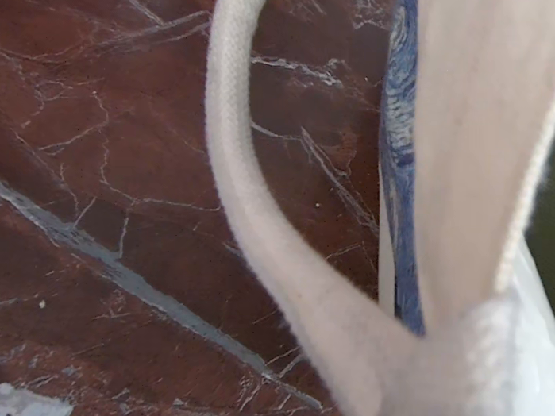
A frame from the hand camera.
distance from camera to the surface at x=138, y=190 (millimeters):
277
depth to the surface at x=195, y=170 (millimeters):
284
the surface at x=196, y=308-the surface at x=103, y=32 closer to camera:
surface at x=196, y=308
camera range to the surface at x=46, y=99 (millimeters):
286
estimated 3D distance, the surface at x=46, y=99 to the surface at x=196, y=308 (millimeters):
112
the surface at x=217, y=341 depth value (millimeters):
259
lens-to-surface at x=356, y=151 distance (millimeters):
302
